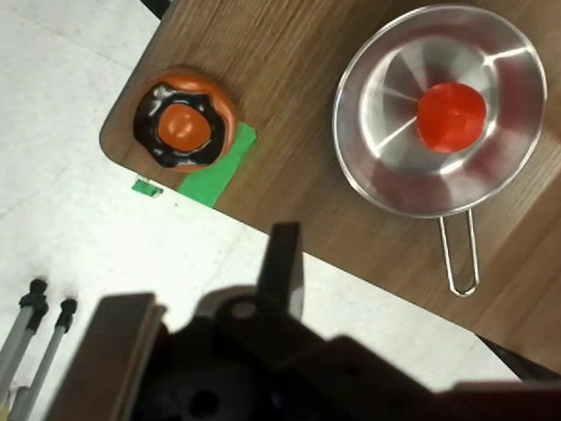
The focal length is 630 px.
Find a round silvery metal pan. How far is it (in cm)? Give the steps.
Position in the image: (366, 97)
Endpoints: (395, 214), (482, 9)
Apparent size = √((482 - 395)² + (214 - 9)²) = 223 px
Physical size ≈ 13.8 cm
Depth = focal length × physical size / apparent size = 630 × 13.8 / 223 = 39.0 cm
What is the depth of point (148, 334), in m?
0.104
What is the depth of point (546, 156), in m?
0.444
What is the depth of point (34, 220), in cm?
109.9
